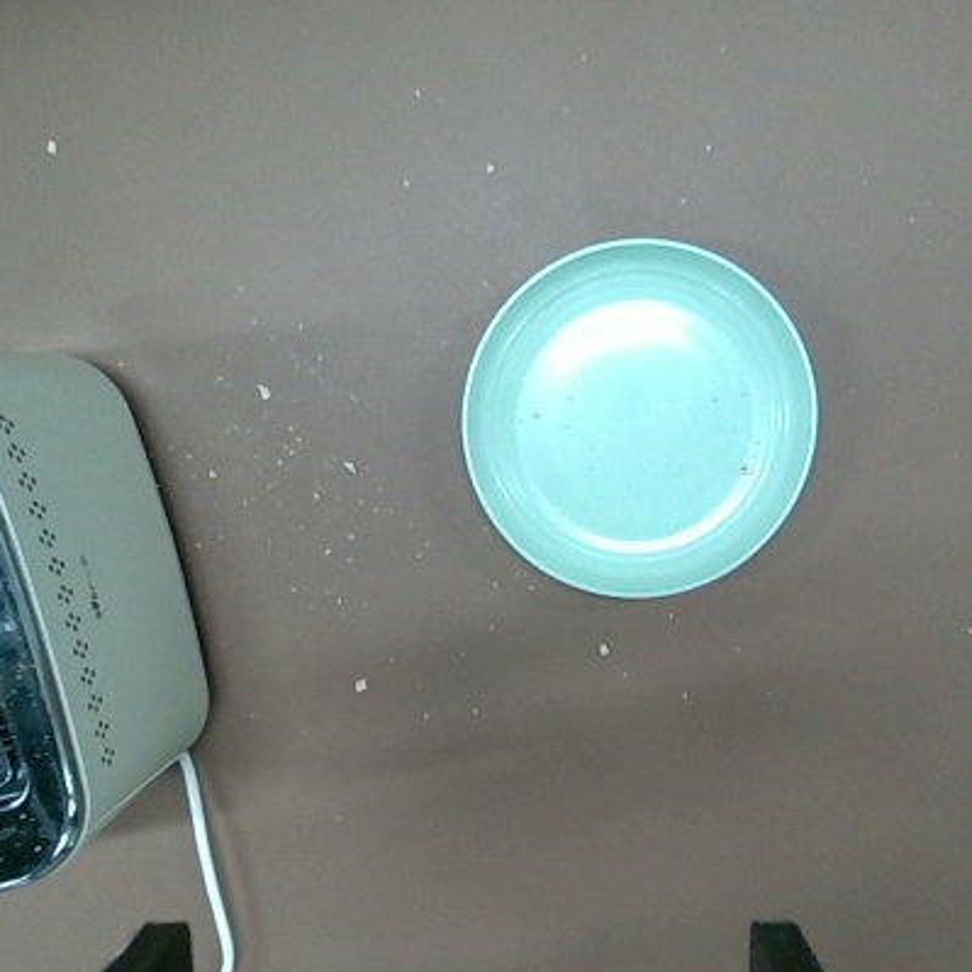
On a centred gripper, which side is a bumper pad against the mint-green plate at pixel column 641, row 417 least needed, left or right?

left

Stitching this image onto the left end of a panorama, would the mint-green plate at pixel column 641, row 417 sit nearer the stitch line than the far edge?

yes

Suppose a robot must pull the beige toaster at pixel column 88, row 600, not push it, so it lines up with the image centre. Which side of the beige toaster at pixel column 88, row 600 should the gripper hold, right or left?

right

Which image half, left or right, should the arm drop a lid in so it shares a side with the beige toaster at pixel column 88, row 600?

left

